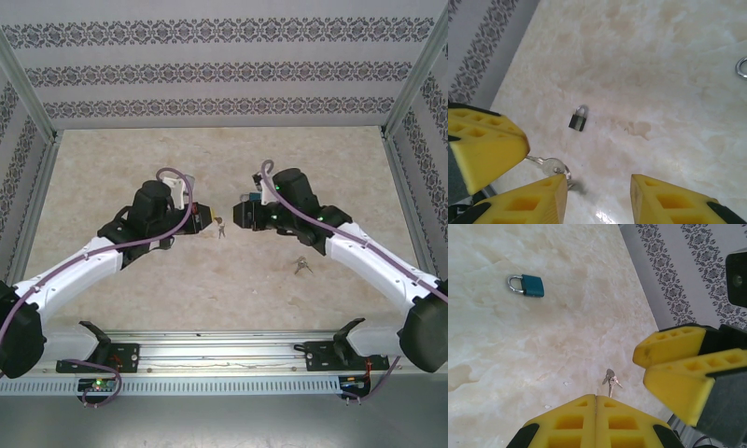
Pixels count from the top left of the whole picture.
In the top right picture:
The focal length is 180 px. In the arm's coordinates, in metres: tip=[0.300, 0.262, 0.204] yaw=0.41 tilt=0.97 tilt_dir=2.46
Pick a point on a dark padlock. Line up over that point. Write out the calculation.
Dark padlock: pixel (579, 119)
Going straight down, the gripper lands at: (678, 183)
Error right in the picture: about -0.163 m
Error up in the picture: about 0.120 m
Picture right, in the arm's axes = (cos(yaw), sin(yaw)) = (cos(0.41), sin(0.41)) = (0.917, 0.399)
Picture up, in the arm's axes = (-sin(yaw), cos(yaw)) = (-0.399, 0.917)
Move = error right * picture right + error up * picture up = -0.163 * (0.917, 0.399) + 0.120 * (-0.399, 0.917) = (-0.197, 0.045) m
Target = tip + move = (0.300, 0.262) + (-0.197, 0.045) = (0.103, 0.307) m
Distance to move = sqrt((-0.197)^2 + 0.045^2) = 0.202 m
Lined up already (within 0.02 m)? 0.202 >= 0.02, so no
